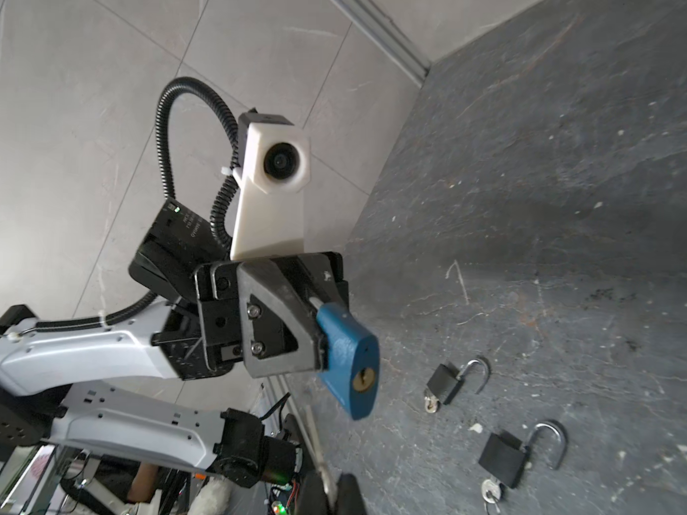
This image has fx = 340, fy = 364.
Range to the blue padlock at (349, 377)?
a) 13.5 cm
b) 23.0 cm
a

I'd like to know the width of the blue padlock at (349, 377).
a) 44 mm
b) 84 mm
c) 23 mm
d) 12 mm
c

